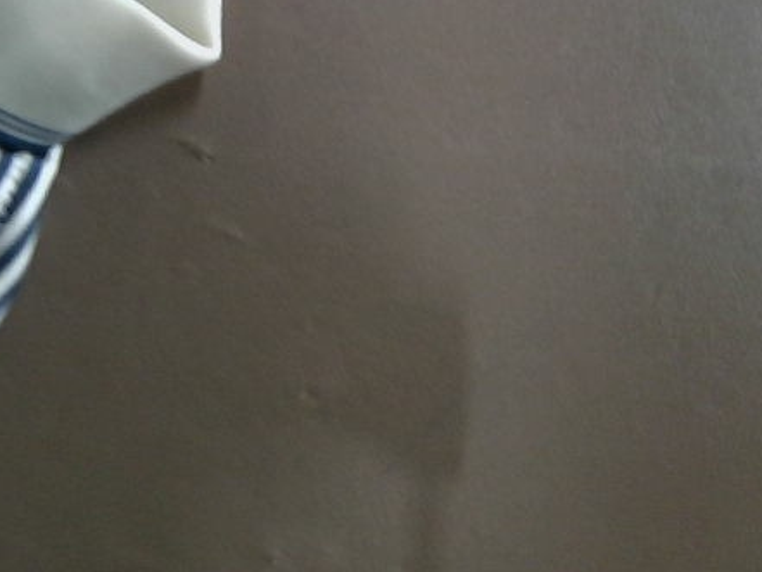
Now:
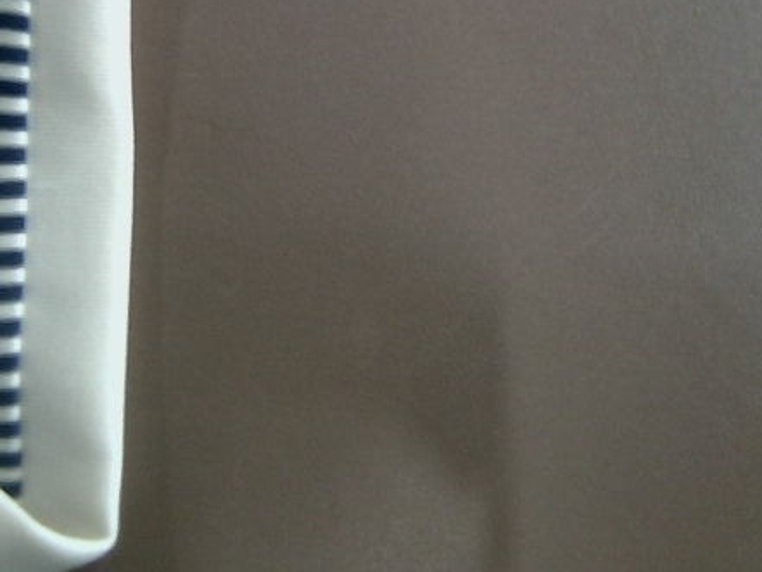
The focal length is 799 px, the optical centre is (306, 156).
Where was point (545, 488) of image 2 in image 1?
[598, 54]
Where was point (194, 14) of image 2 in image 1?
out of view
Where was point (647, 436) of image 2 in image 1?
[689, 14]
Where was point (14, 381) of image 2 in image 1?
out of view
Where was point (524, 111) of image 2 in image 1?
out of view
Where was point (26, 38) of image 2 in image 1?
out of view
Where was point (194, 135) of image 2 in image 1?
out of view
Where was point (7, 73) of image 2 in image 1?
out of view
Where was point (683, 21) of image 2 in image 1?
out of view
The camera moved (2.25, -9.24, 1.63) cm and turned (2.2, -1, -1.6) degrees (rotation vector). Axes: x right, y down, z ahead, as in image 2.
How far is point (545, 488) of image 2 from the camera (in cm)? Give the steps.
In image 1: (598, 54)
Lens distortion: small
Without the rotation = (598, 54) rotated by (-2.2, 1, 1.6) degrees = (615, 93)
Disparity in y = 93 − 488 = -395 px
Pixels from centre = 93 − 156 = -63 px
Depth = (focal length × move down − pixels from centre × move ahead) ÷ disparity = (799 × (-9.24) − (-63) × 1.63) ÷ (-395) = (-7382.76 − (-102.69)) ÷ (-395) = -7280.07 ÷ (-395) = 18.4 cm
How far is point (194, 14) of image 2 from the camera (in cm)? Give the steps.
In image 1: out of view, so can't triangulate
Depth by eye ≈ 18.1 cm
